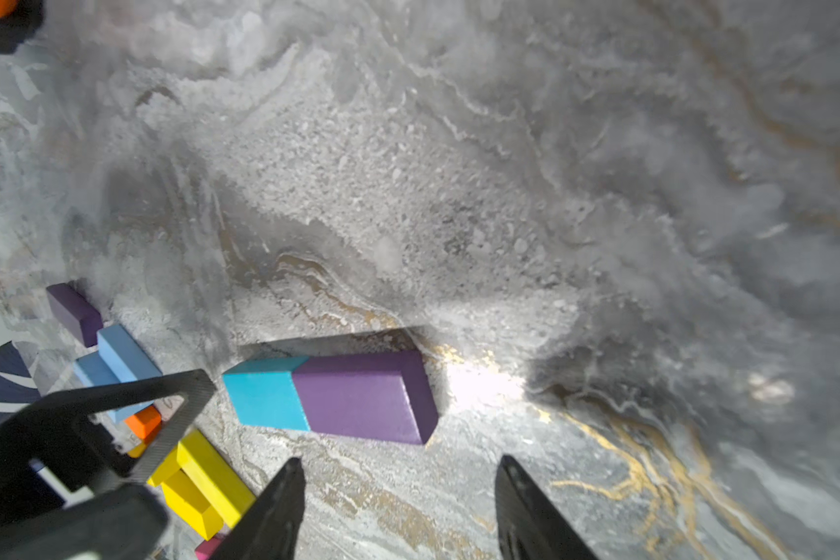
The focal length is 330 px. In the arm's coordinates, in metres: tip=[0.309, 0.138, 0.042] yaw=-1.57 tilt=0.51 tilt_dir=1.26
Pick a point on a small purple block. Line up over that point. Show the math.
Small purple block: at (366, 396)
Where the gripper would land: (453, 402)
Gap right in the picture ≈ -0.029 m
Gap up in the picture ≈ 0.003 m
Picture right, in the arm's axes = (cos(yaw), sin(yaw)) = (cos(-1.57), sin(-1.57)) = (0.001, -1.000)
Picture up, in the arm's axes = (-sin(yaw), cos(yaw)) = (1.000, 0.001)
Move = gap right · picture right + gap up · picture up = -0.029 · (0.001, -1.000) + 0.003 · (1.000, 0.001) = (0.003, 0.029) m
Target = tip + move = (0.309, 0.138) + (0.003, 0.029) = (0.312, 0.167) m
Length of the move = √(0.003² + 0.029²) = 0.029 m
Already lined up (within 0.02 m)? 0.029 ≥ 0.02, so no
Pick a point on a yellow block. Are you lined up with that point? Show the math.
Yellow block: at (206, 468)
Where the gripper would land: (453, 402)
Gap right in the picture ≈ -0.180 m
Gap up in the picture ≈ -0.111 m
Picture right, in the arm's axes = (cos(yaw), sin(yaw)) = (cos(-1.57), sin(-1.57)) = (0.001, -1.000)
Picture up, in the arm's axes = (-sin(yaw), cos(yaw)) = (1.000, 0.001)
Move = gap right · picture right + gap up · picture up = -0.180 · (0.001, -1.000) + (-0.111) · (1.000, 0.001) = (-0.111, 0.180) m
Target = tip + move = (0.309, 0.138) + (-0.111, 0.180) = (0.198, 0.318) m
Length of the move = √((-0.111)² + 0.180²) = 0.211 m
Lined up (within 0.02 m)? 0.211 ≥ 0.02, so no
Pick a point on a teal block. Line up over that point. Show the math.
Teal block: at (258, 382)
Where the gripper would land: (453, 402)
Gap right in the picture ≈ -0.092 m
Gap up in the picture ≈ -0.012 m (measured parallel to the ground, though from here the point appears above the landing spot)
Picture right, in the arm's axes = (cos(yaw), sin(yaw)) = (cos(-1.57), sin(-1.57)) = (0.001, -1.000)
Picture up, in the arm's axes = (-sin(yaw), cos(yaw)) = (1.000, 0.001)
Move = gap right · picture right + gap up · picture up = -0.092 · (0.001, -1.000) + (-0.012) · (1.000, 0.001) = (-0.012, 0.092) m
Target = tip + move = (0.309, 0.138) + (-0.012, 0.092) = (0.297, 0.230) m
Length of the move = √((-0.012)² + 0.092²) = 0.093 m
Already lined up (within 0.02 m)? 0.093 ≥ 0.02, so no
